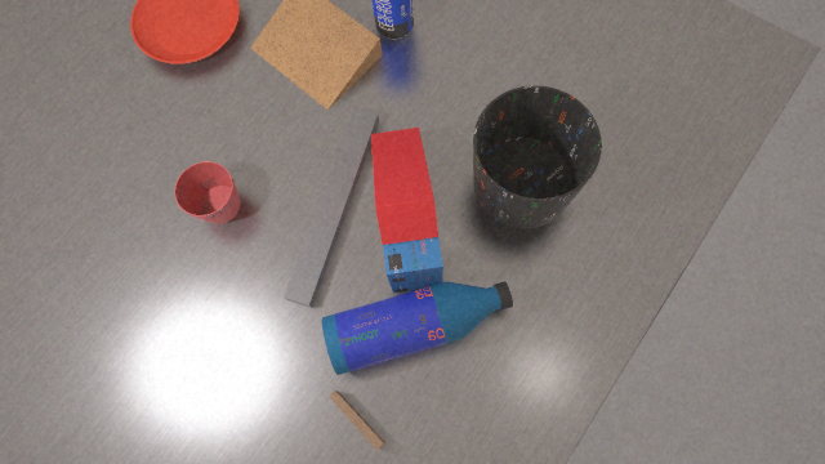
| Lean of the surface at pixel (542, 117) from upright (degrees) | 3 |
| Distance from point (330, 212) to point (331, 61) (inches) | 8 |
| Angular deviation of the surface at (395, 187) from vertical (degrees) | 54 |
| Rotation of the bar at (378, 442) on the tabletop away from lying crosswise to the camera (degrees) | 45 |
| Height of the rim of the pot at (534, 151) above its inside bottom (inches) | 4 |
